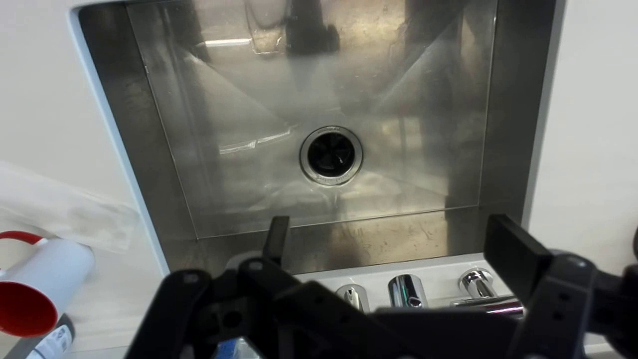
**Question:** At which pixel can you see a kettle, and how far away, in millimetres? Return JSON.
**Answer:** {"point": null, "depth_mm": null}

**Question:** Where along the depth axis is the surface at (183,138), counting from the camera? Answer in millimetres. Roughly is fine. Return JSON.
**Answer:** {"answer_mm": 664}

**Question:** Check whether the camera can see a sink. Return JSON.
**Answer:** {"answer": true}

